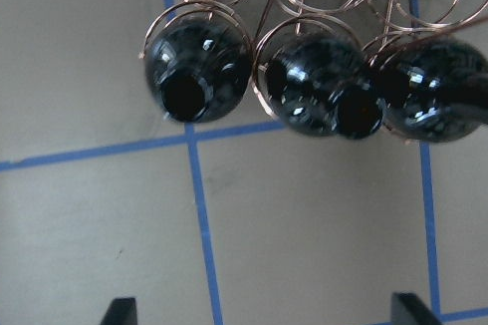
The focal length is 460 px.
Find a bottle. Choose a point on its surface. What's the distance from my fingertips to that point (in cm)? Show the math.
Where the fingertips would meet: at (261, 305), depth ≈ 16.0 cm
Bottle: at (440, 89), depth ≈ 29.0 cm
Forward = object depth − fingertip depth = 29.0 − 16.0 = 13.0 cm
Right of the fingertips ≈ 12.2 cm
Down from the fingertips ≈ -8.9 cm
Total distance = √(forward² + right² + down²) = √(13.0² + 12.2² + (-8.9)²) = 19.9 cm
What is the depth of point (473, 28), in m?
0.459
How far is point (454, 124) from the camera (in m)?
0.296
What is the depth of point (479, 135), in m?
0.477
